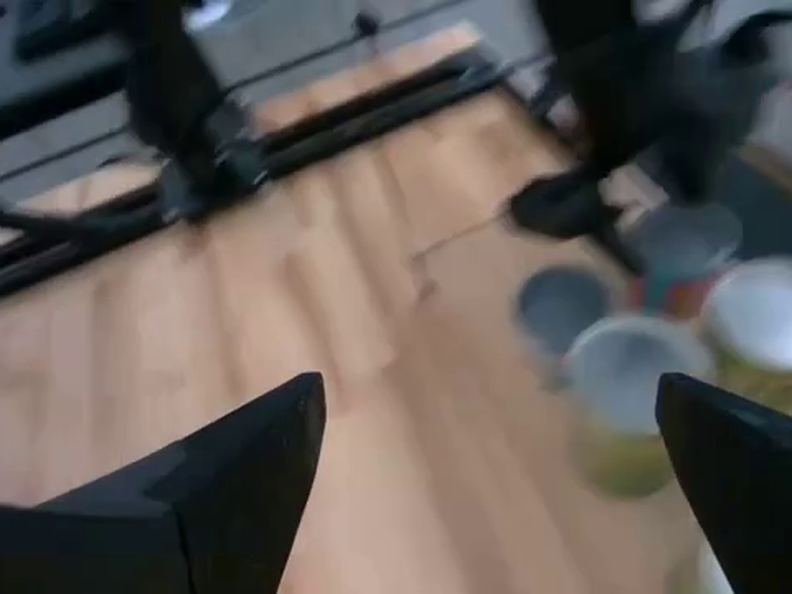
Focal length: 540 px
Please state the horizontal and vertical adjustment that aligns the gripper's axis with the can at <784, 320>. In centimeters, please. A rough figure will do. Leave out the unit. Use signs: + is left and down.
-16, 5
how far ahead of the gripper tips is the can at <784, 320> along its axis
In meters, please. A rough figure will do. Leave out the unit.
0.16
